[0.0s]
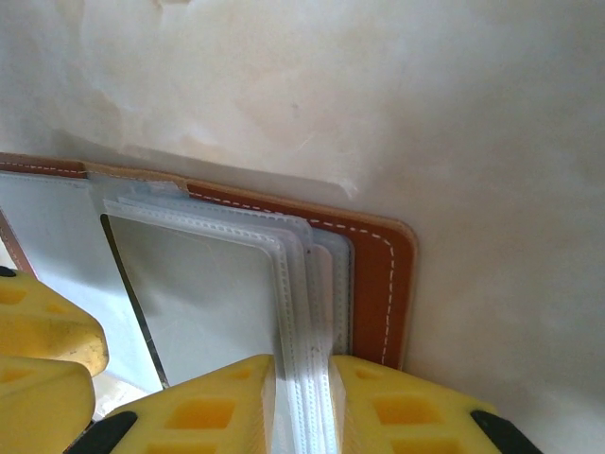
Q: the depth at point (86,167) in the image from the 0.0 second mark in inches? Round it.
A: 5 inches
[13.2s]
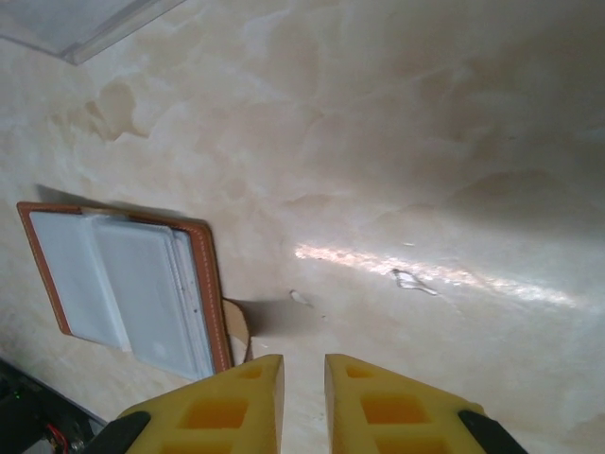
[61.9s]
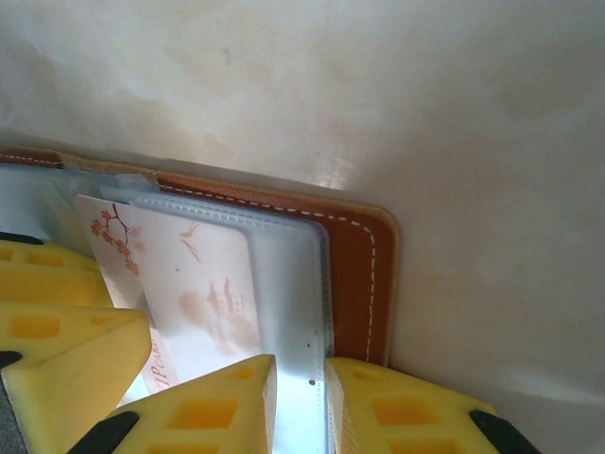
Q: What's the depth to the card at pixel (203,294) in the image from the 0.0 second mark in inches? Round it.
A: 4 inches
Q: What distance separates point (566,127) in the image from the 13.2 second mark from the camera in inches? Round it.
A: 4 inches
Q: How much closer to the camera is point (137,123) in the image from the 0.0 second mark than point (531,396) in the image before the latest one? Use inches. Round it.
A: 1 inch
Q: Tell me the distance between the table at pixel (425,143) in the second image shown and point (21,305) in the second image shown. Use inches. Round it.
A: 16 inches
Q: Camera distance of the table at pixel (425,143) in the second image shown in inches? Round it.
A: 5 inches
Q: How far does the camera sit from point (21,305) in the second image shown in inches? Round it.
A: 14 inches
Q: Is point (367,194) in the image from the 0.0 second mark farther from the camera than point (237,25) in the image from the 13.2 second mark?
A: No
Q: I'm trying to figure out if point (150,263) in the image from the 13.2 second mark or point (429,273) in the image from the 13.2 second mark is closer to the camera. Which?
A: Point (429,273) in the image from the 13.2 second mark
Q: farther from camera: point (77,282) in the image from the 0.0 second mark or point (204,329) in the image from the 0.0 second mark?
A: Point (77,282) in the image from the 0.0 second mark
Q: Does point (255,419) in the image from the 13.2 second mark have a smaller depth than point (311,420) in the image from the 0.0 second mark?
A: Yes
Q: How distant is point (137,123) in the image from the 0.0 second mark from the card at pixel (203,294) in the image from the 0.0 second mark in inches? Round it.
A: 2 inches
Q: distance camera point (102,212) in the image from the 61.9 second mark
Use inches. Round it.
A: 4 inches
